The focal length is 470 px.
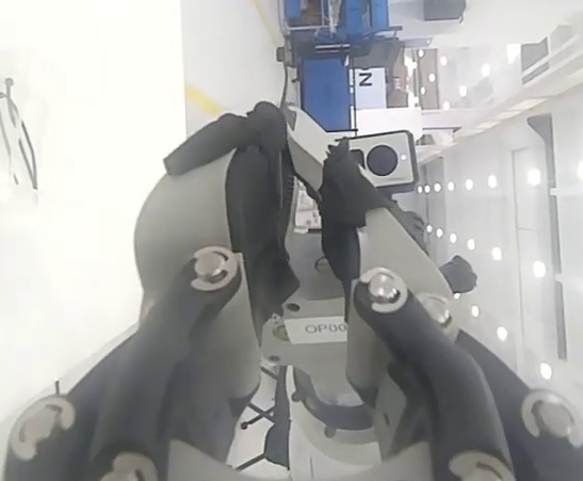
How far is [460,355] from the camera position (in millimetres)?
82

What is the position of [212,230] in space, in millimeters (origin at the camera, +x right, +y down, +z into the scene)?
(-18, -4, 116)

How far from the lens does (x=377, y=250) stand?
109 mm

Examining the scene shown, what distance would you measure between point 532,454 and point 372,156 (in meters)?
0.209

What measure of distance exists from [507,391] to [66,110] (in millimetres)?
431

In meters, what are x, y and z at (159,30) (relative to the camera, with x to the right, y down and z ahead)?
(-0.174, -0.285, 0.604)

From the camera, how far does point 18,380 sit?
0.375 m

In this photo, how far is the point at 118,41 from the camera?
1.636ft

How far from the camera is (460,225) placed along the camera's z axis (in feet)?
23.132

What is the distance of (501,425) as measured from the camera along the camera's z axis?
7.5cm

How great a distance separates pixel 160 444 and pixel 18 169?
352mm

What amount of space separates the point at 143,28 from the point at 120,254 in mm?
278

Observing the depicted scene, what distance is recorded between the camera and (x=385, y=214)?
0.117 m

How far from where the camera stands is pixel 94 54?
1.485ft

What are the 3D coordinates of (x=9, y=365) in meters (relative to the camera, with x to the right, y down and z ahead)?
(-0.197, 0.082, 0.363)

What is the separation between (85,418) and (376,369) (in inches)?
1.89

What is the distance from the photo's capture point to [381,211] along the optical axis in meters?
0.118
